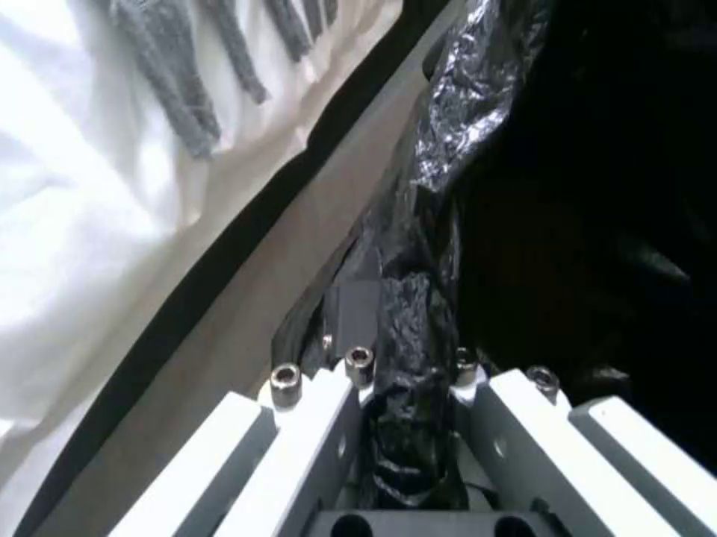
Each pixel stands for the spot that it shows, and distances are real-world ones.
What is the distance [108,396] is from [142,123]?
196 mm

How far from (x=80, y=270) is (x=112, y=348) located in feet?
0.228

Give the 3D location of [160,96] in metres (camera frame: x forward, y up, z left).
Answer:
(0.265, 0.097, 0.148)

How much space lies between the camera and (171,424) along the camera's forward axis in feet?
1.401

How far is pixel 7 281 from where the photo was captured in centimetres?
21.1

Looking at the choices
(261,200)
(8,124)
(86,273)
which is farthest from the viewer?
(261,200)

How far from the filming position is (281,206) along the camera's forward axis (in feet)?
1.644

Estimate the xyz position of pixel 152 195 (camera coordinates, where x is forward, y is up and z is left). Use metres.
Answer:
(0.279, 0.045, 0.162)

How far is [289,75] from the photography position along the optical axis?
372 millimetres

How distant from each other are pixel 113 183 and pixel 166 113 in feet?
0.177

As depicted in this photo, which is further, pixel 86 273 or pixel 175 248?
pixel 175 248

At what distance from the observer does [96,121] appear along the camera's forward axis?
0.797ft

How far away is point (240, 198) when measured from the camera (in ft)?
1.247

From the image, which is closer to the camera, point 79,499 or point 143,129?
point 143,129

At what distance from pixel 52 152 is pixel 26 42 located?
4.7cm

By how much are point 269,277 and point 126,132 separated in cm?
27.4

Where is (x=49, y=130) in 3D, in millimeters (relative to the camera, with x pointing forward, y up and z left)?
(224, 67, 195)

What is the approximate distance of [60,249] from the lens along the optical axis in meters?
0.232

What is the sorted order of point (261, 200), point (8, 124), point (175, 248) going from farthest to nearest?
point (261, 200), point (175, 248), point (8, 124)

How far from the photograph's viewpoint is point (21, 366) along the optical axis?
0.222 metres

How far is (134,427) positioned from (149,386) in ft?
0.119

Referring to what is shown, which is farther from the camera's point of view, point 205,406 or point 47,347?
point 205,406

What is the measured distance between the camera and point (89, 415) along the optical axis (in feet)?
1.039
